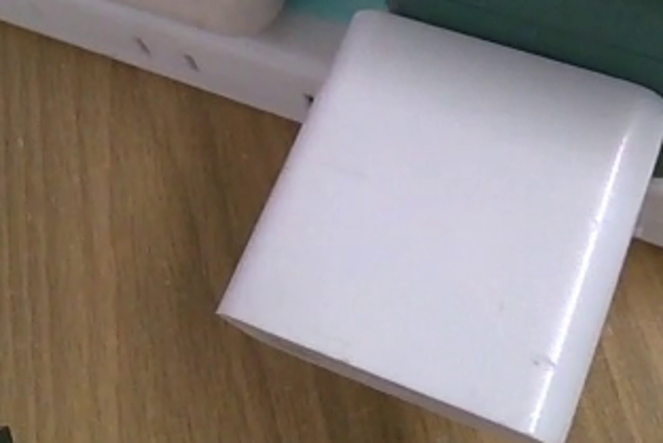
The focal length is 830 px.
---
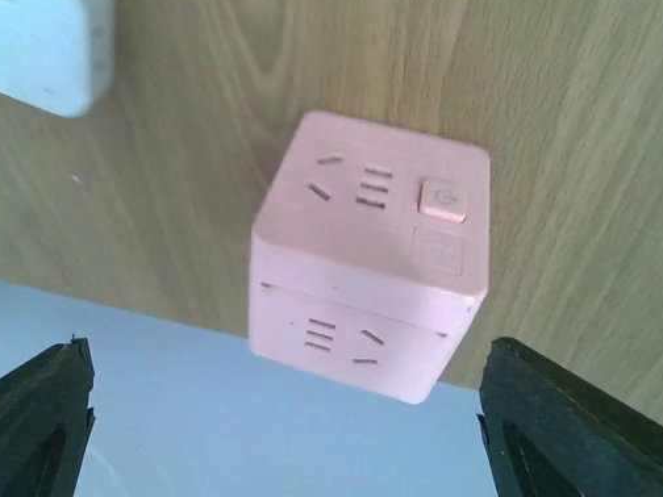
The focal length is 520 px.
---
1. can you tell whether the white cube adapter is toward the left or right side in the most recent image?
left
